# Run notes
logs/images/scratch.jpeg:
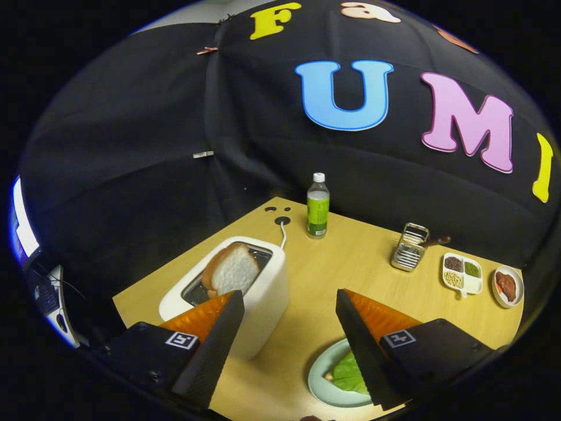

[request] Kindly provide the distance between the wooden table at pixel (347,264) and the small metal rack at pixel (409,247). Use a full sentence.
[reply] A string stretched from the wooden table at pixel (347,264) to the small metal rack at pixel (409,247) would measure 17.3 cm.
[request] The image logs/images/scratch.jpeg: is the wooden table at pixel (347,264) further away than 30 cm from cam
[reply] Yes
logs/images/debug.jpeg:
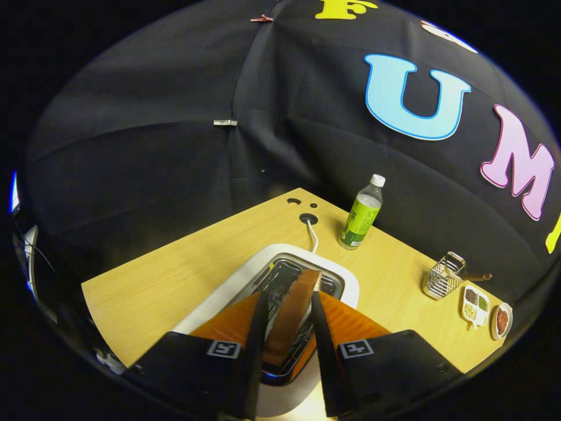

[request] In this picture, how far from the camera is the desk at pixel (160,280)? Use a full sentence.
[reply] The estimated depth of the desk at pixel (160,280) from the camera is 29.5 cm.
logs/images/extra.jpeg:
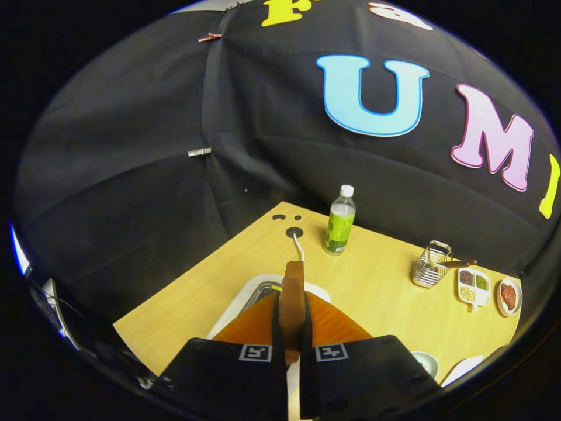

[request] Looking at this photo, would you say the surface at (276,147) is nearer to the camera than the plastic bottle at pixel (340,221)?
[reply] No
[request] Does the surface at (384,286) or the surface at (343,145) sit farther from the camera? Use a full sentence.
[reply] Measured from the camera, the farther of the surface at (384,286) and the surface at (343,145) is the surface at (343,145).
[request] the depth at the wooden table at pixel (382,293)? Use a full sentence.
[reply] The depth of the wooden table at pixel (382,293) is 37.5 cm.
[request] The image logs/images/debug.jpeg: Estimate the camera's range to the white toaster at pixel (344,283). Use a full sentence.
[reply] The camera is separated from the white toaster at pixel (344,283) by 17.4 cm.
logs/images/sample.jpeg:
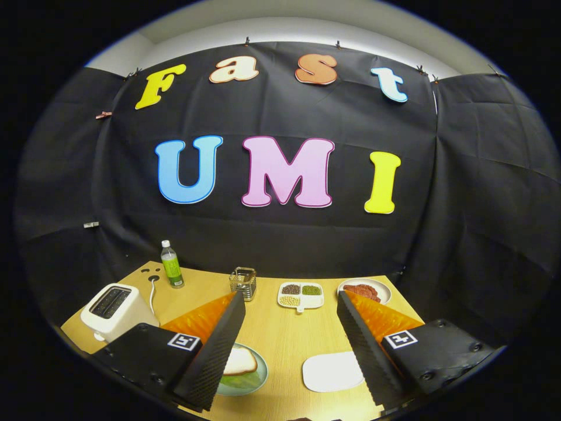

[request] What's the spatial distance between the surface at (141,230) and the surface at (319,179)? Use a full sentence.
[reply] The straight-line distance between the surface at (141,230) and the surface at (319,179) is 93.0 cm.
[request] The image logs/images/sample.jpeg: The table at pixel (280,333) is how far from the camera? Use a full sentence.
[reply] The distance between the lens and the table at pixel (280,333) is 43.2 cm.
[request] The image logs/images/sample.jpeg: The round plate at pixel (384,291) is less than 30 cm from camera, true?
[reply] No
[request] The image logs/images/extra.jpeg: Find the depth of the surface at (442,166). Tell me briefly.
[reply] The depth at the surface at (442,166) is 40.2 cm.
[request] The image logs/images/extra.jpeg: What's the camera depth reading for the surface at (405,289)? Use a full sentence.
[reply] Looking through the camera, the surface at (405,289) is about 37.5 cm away.
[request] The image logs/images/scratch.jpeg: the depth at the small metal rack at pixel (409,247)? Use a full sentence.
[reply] Looking through the camera, the small metal rack at pixel (409,247) is about 39.4 cm away.
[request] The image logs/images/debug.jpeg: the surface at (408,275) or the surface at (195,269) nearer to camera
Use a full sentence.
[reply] Comparing how far the surface at (408,275) and the surface at (195,269) are from the camera, the nearer is the surface at (195,269).
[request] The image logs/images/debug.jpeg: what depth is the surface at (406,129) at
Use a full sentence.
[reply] Measured from the camera, the surface at (406,129) is 42.4 cm away.
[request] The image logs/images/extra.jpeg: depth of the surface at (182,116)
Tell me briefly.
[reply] The surface at (182,116) sits 60.9 cm from the camera.
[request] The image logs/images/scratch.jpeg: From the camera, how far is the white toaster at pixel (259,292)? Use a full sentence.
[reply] The depth of the white toaster at pixel (259,292) is 22.6 cm.
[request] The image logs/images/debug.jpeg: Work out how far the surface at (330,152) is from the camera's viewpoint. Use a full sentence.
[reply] In camera coordinates, the surface at (330,152) has a depth of 62.7 cm.
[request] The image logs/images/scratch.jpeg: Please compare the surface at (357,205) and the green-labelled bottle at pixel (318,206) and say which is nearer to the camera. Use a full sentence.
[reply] Of the surface at (357,205) and the green-labelled bottle at pixel (318,206), nearest the camera position is the green-labelled bottle at pixel (318,206).
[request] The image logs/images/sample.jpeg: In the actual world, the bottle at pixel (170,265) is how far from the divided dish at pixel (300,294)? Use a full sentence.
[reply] The segment joining the bottle at pixel (170,265) and the divided dish at pixel (300,294) has a length of 49.3 cm.
